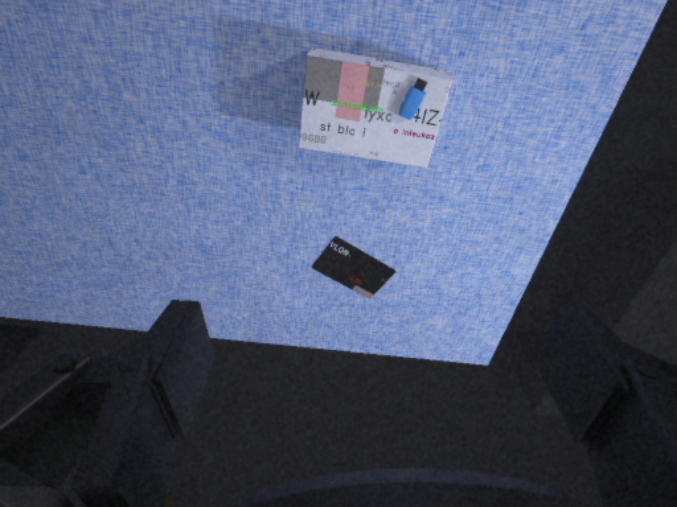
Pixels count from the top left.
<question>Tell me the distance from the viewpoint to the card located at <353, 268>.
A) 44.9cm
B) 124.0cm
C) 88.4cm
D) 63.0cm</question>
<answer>A</answer>
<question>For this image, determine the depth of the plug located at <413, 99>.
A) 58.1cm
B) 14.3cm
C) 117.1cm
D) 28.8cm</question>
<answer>D</answer>
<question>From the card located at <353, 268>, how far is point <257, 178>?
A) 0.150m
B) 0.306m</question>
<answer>A</answer>
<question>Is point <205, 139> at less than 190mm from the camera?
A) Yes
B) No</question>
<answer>B</answer>
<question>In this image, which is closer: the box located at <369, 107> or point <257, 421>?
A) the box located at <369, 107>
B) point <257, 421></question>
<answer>A</answer>
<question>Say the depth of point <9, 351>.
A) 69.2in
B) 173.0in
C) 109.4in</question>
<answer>A</answer>
